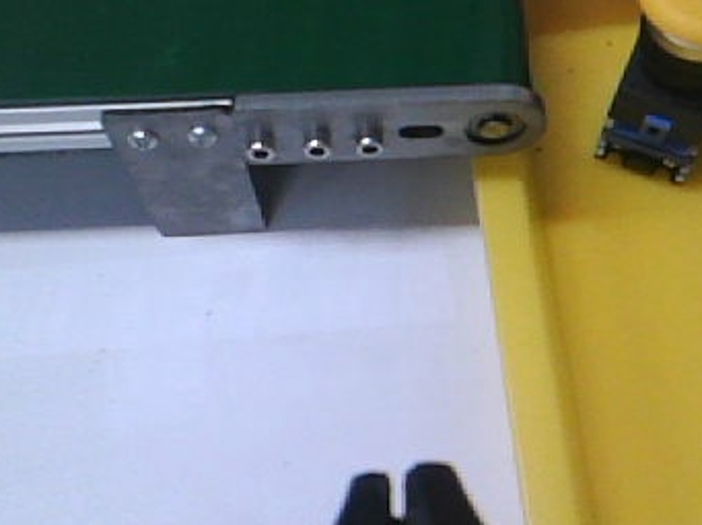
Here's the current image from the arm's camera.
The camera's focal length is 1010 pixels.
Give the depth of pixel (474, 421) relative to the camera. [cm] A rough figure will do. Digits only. 30
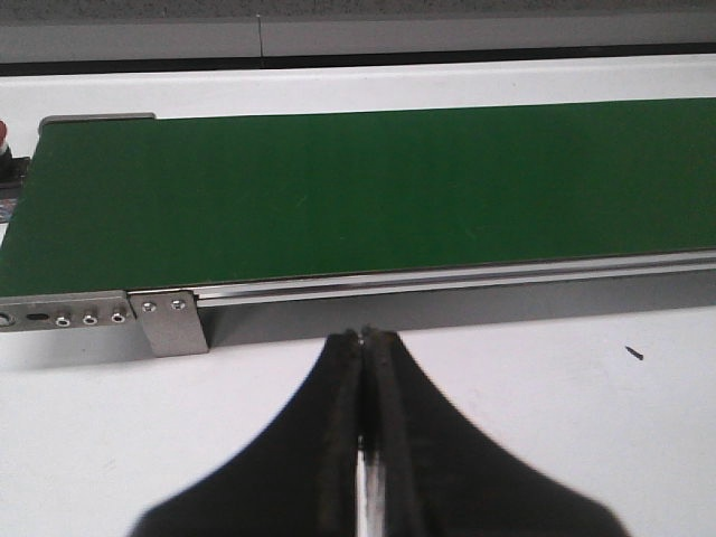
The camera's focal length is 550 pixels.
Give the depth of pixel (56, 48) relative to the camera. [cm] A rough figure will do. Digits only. 53
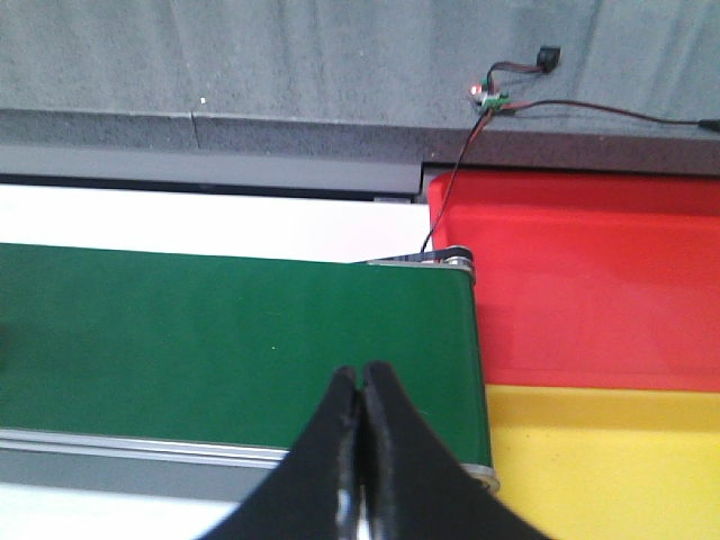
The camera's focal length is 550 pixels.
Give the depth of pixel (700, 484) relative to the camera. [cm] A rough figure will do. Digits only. 35
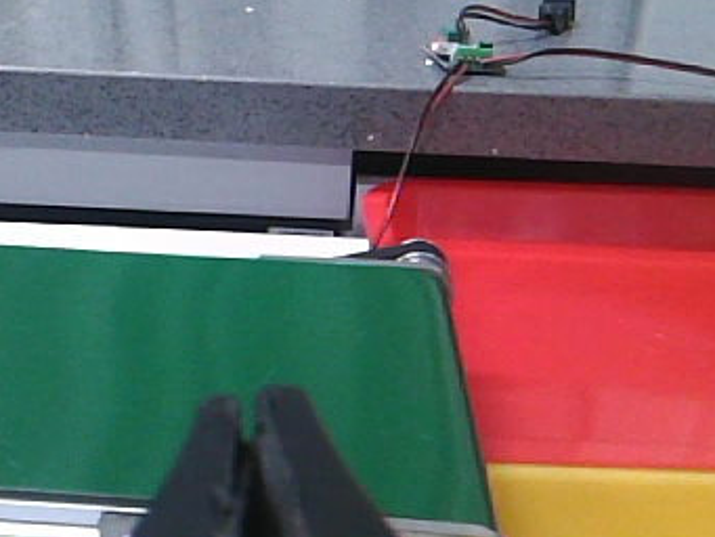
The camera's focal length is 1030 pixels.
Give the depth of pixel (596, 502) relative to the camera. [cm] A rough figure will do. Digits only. 38
